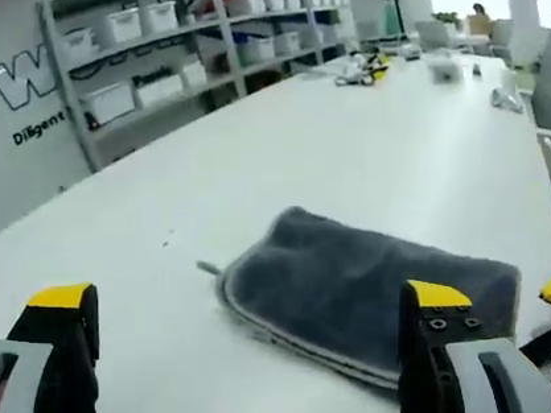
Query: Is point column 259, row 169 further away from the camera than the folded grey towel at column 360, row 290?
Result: Yep.
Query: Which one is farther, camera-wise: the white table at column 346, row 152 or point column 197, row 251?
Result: The white table at column 346, row 152.
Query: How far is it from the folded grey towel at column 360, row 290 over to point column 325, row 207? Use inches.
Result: 7.9 inches.
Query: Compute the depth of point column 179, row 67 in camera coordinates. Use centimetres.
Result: 262.7 centimetres.
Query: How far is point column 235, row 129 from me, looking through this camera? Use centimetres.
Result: 88.5 centimetres.
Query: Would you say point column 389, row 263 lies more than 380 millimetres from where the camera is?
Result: Nope.
